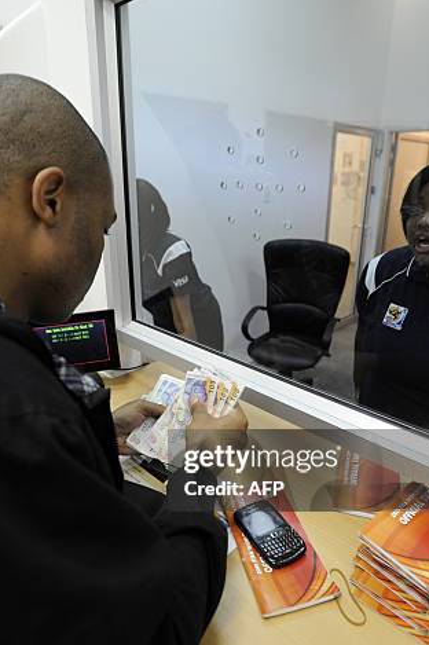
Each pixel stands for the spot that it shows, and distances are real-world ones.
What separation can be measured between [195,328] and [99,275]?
40cm

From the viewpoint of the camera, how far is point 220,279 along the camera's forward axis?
2602 mm

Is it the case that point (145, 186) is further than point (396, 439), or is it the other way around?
point (145, 186)

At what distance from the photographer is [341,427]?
925 millimetres

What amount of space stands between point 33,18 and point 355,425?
59.6 inches

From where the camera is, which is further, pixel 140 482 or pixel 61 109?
pixel 140 482

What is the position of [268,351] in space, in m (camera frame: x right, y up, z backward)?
(0.29, -0.15, -2.18)

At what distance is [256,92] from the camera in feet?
8.22

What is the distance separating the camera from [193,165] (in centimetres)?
234

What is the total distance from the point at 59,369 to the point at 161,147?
1.79m

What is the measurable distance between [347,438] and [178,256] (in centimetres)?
105

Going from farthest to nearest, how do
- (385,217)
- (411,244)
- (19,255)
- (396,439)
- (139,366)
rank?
(385,217) → (139,366) → (411,244) → (396,439) → (19,255)

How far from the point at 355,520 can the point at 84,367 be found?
859 mm

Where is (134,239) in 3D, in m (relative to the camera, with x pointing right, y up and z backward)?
(-0.28, 0.29, -1.49)

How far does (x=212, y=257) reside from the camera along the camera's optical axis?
254 cm

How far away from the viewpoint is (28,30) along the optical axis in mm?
1331

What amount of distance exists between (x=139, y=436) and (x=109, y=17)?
1171 mm

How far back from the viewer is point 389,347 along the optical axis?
1.26 m

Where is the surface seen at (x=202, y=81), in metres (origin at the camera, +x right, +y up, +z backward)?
(-0.06, 1.30, -2.31)

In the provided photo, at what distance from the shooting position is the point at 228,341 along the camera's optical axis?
2159 mm

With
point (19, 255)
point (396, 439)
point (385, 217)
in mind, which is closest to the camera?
point (19, 255)

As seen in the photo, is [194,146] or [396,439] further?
[194,146]

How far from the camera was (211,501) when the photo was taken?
728mm
